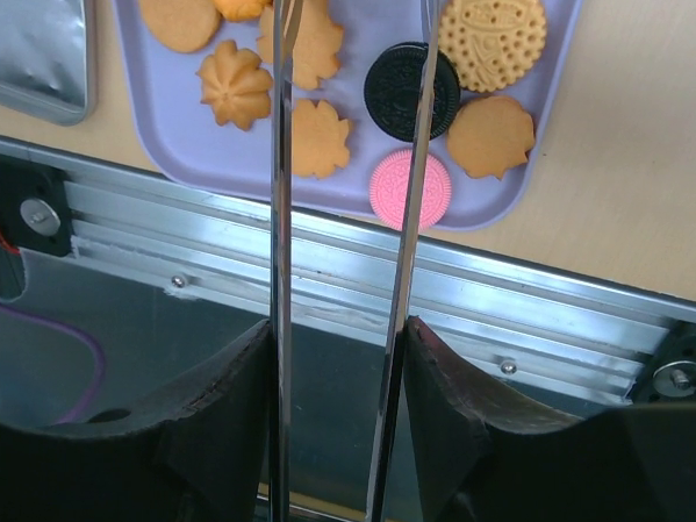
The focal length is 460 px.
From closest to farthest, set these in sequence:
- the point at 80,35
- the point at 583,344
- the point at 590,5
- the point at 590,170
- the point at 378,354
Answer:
the point at 590,5, the point at 590,170, the point at 80,35, the point at 583,344, the point at 378,354

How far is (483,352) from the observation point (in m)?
0.31

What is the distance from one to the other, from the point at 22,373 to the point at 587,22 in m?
0.53

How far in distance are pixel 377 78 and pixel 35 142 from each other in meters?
0.24

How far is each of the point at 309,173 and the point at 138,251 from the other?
158mm

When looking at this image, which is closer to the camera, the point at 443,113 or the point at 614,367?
the point at 443,113

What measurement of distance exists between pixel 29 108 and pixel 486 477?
338 mm

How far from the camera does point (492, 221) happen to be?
0.799 ft

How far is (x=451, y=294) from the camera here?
0.958ft

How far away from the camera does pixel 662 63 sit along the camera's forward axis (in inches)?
7.97

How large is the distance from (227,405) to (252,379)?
0.80 inches

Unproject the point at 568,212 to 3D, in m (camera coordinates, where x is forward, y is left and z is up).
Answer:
(0.246, -0.120, 0.027)

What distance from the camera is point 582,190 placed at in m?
0.24

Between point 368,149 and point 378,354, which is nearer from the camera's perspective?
point 368,149

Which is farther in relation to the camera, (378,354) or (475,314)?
(378,354)

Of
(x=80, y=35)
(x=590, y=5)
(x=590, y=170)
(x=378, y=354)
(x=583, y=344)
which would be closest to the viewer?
(x=590, y=5)

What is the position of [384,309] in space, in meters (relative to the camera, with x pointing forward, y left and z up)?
(0.309, -0.024, -0.033)

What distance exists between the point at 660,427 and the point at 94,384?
479 mm

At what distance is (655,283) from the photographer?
25.5cm

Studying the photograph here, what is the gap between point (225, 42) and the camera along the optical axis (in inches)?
9.31

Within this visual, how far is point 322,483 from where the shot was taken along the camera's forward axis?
416 mm

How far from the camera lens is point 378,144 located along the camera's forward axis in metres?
0.25

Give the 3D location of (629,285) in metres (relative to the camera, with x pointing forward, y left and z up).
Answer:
(0.259, -0.162, -0.014)
